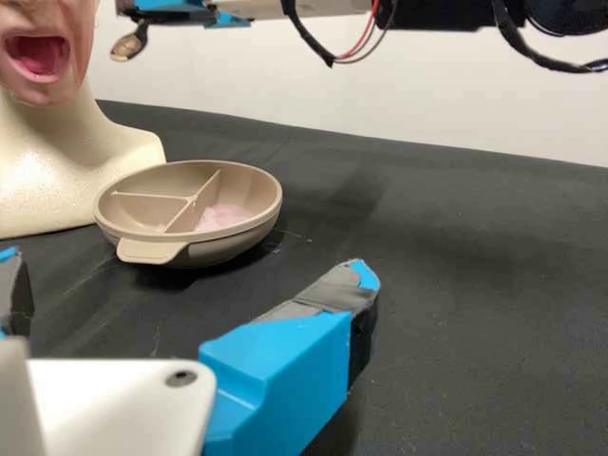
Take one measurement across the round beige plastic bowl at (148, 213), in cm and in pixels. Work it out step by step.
Real size ~ 16.0 cm
Edges: (94, 213), (278, 213)
Size in the image = 278 - 94 = 184 px
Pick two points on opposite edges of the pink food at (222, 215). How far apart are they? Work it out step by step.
Real size ~ 5.3 cm
Edges: (199, 220), (247, 210)
Size in the image = sqrt((247 - 199)**2 + (220 - 210)**2) = 49 px
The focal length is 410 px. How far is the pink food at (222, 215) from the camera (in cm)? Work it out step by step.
Depth = focal length * real size / size in the image = 410 * 5.3 / 49 = 44.3 cm
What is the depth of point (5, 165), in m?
0.419
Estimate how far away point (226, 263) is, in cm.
38.6
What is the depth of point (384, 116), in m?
0.656
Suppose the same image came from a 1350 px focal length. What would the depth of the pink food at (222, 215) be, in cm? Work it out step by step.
Depth = focal length * real size / size in the image = 1350 * 5.3 / 49 = 146.0 cm
